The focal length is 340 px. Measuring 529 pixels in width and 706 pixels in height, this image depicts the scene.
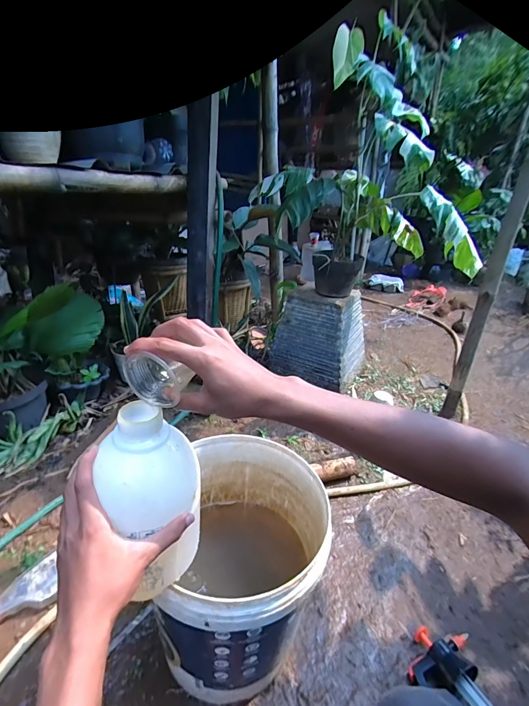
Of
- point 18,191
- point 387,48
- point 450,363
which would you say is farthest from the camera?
point 450,363

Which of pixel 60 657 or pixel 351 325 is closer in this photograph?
pixel 60 657

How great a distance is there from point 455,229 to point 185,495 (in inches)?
52.19

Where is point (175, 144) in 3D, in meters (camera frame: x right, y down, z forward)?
(-0.313, -0.733, 1.204)

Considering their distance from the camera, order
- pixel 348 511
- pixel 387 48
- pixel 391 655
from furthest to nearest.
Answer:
pixel 387 48
pixel 348 511
pixel 391 655

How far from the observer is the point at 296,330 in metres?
1.587

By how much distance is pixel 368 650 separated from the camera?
0.702m

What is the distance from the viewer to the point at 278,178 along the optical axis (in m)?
1.386

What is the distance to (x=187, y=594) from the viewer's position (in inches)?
17.26

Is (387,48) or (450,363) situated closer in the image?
(387,48)

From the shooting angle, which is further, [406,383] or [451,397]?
[406,383]

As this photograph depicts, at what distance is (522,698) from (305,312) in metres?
1.262

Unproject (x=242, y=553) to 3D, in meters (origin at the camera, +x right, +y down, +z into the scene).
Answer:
(-0.047, 0.428, 0.730)

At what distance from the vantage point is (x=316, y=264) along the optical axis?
4.997 ft

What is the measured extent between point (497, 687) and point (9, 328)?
1.386 m

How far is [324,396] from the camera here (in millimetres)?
353

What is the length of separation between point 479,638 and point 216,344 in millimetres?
895

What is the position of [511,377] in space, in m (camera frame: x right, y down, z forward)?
(1.346, 0.134, 1.863)

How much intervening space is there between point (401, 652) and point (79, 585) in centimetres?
72.0

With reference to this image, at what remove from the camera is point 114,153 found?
1.025m

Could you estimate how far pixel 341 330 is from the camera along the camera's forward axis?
1511 millimetres

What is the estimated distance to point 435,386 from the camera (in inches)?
67.19

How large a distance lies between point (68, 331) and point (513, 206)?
153.5 cm
